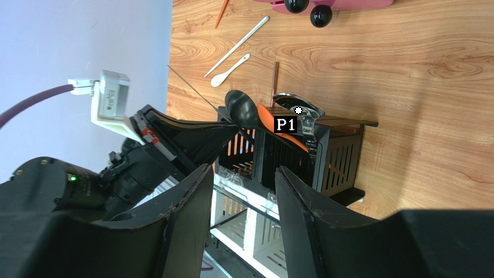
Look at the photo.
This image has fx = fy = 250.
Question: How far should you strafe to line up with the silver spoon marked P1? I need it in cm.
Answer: Right: 4.8 centimetres.

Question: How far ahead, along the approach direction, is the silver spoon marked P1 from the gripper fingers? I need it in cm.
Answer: 7.3 centimetres.

